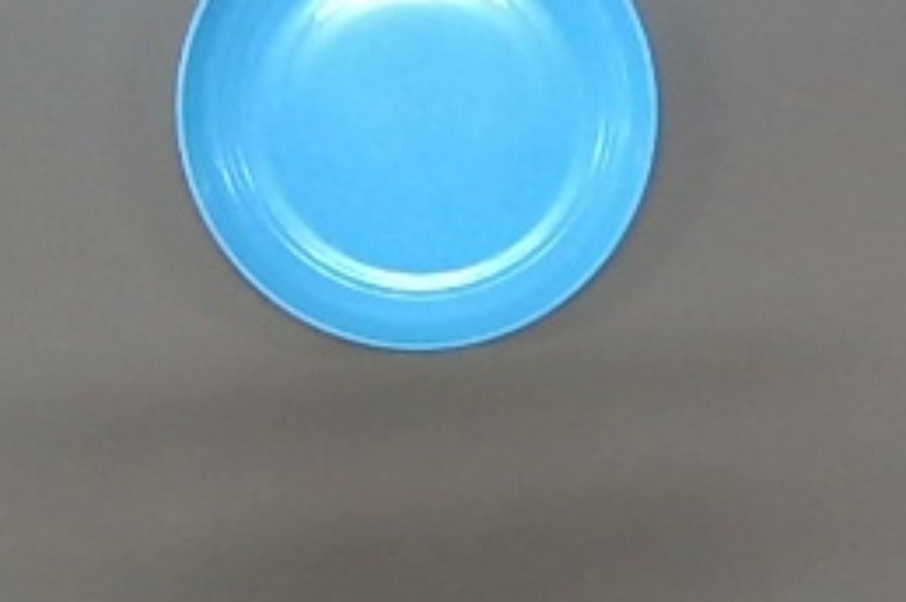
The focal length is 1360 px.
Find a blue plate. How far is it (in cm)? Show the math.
Position in the image: (418, 68)
Edges: (180, 110), (655, 110)
Size in the image = 655 - 180 = 475 px
Actual size ≈ 19.6 cm
Depth = focal length × actual size / size in the image = 1360 × 19.6 / 475 = 56.1 cm
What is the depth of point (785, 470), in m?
0.618
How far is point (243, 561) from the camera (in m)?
0.614
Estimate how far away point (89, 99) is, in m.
0.573
